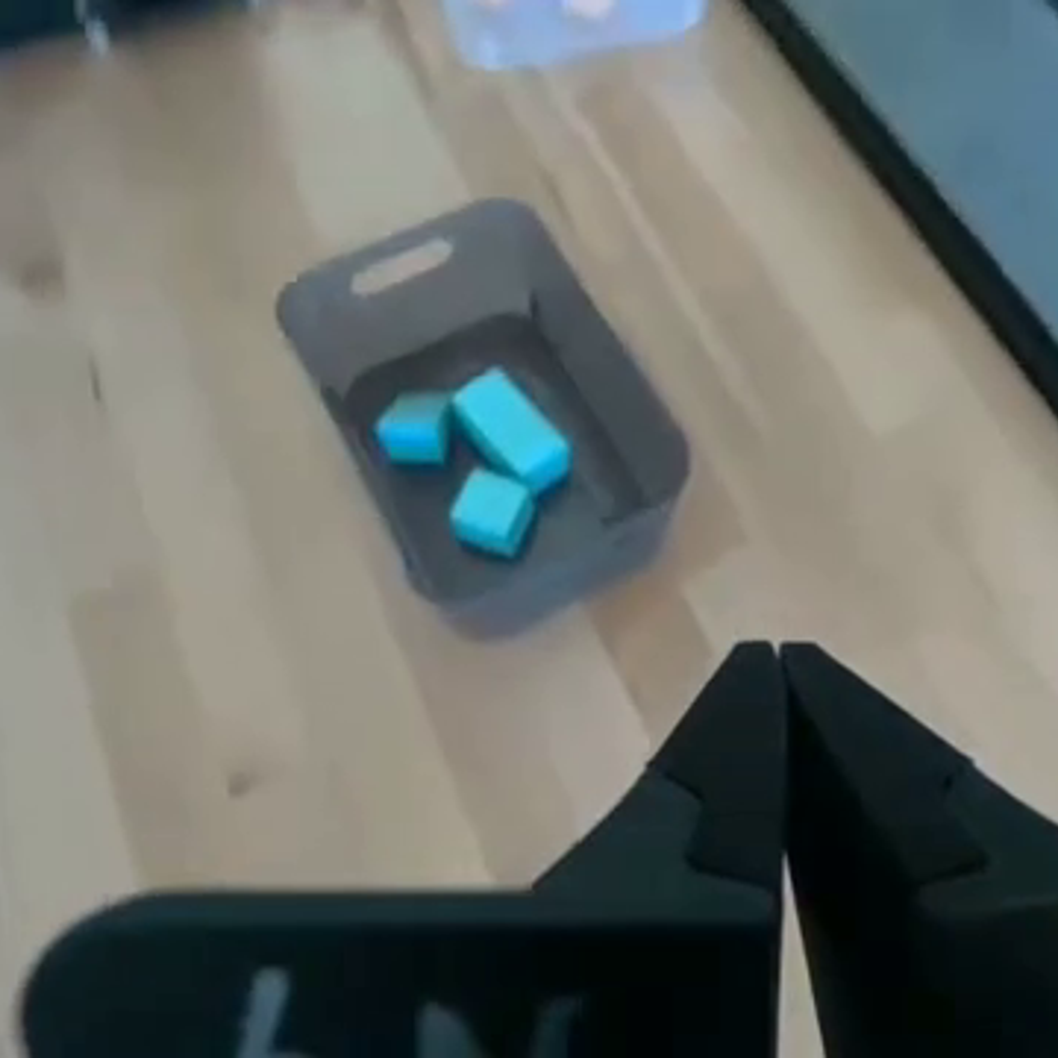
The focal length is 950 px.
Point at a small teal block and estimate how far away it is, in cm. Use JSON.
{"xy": [506, 424], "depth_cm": 49.7}
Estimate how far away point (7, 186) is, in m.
0.592
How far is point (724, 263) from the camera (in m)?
0.590
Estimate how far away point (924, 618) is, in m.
0.498
